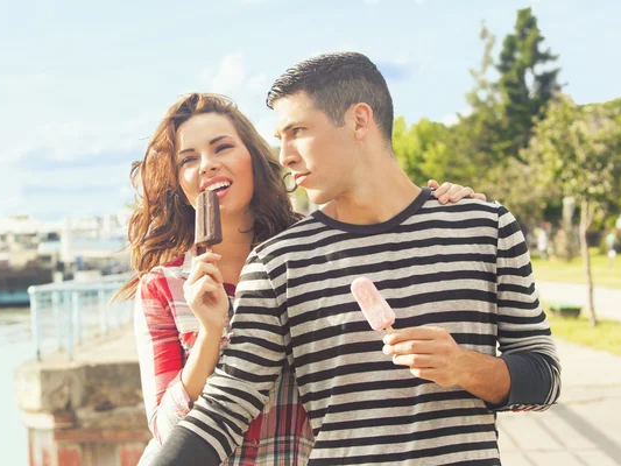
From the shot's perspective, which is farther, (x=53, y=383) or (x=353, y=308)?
(x=53, y=383)

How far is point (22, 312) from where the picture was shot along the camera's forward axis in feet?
187

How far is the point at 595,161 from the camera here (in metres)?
14.2

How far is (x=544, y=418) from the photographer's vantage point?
7150mm

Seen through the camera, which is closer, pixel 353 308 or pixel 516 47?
pixel 353 308

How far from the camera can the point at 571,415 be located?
7.24 metres

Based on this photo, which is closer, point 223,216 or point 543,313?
point 543,313

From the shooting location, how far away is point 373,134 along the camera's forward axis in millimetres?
2235

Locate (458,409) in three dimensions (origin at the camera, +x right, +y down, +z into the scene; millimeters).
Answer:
(386, 460, 2003)

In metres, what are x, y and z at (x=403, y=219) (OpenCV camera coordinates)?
(0.26, -0.04, 2.13)

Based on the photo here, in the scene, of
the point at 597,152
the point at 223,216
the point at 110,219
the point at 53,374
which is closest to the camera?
the point at 223,216

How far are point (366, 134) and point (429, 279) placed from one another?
47 centimetres

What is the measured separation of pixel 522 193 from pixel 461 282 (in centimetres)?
4194

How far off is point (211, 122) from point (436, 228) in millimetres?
1035

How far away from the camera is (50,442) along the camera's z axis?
7.76m

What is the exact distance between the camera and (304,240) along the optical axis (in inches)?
85.0

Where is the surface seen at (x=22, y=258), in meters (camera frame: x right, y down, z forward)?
(-26.47, 2.30, 70.20)

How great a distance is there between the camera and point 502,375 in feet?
6.48

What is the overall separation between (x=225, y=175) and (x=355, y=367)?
946 millimetres

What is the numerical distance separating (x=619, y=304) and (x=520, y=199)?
26098 millimetres

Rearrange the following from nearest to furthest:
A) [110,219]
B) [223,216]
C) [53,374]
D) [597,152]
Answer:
[223,216] → [53,374] → [597,152] → [110,219]

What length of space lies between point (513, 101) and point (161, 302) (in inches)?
2066

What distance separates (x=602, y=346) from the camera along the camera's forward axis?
11.1 m
